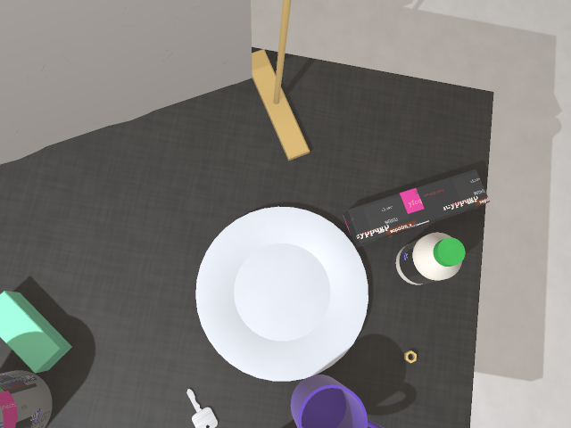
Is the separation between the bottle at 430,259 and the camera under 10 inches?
no

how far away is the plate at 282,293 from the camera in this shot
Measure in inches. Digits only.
23.5

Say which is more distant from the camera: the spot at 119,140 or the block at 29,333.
spot at 119,140

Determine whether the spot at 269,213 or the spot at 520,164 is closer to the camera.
spot at 269,213

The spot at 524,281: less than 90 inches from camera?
yes

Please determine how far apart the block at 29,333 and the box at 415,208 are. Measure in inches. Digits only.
18.6

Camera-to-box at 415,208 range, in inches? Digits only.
23.7

